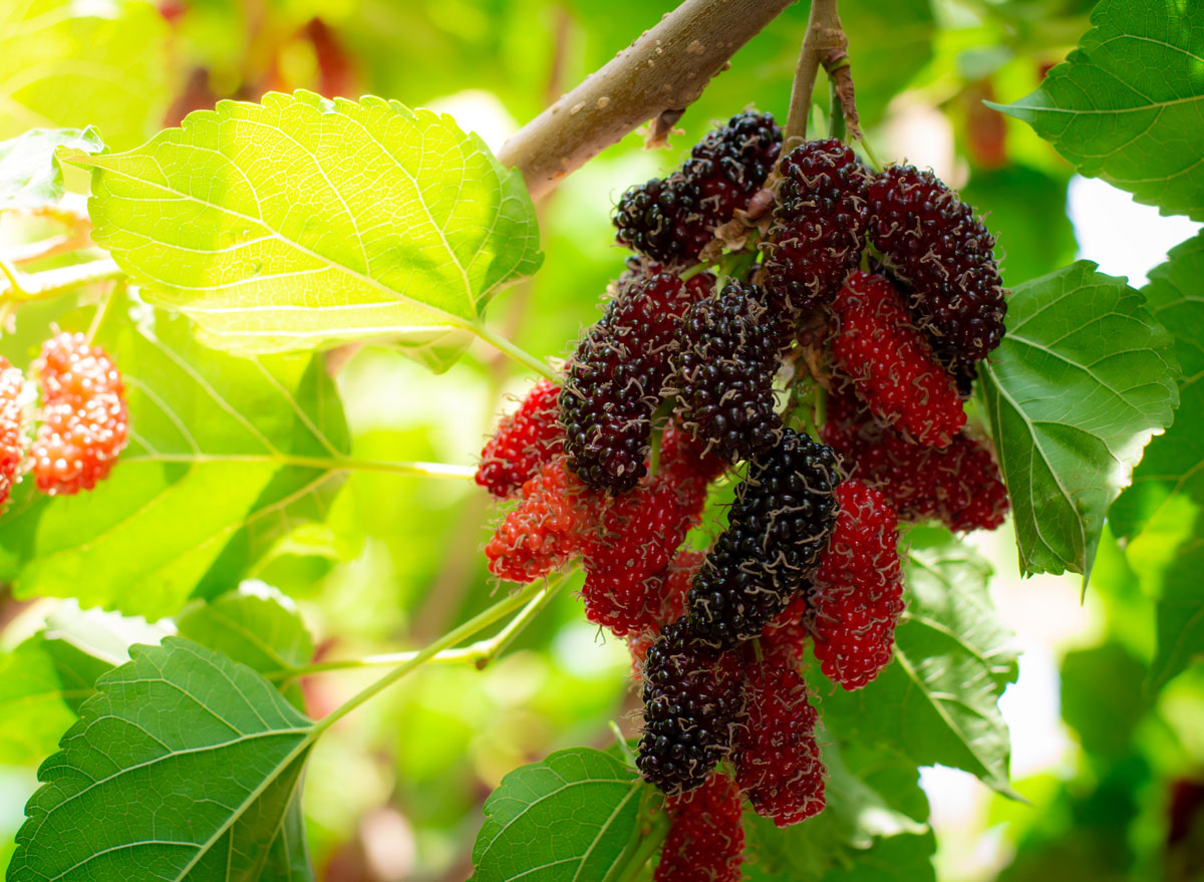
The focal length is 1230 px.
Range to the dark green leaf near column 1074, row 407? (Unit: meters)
0.142 m.
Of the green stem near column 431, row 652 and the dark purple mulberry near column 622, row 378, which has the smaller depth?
The dark purple mulberry.
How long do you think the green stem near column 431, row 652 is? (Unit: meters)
0.035 m.
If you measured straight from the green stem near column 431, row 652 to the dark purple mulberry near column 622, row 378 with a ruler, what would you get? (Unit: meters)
0.050 m.
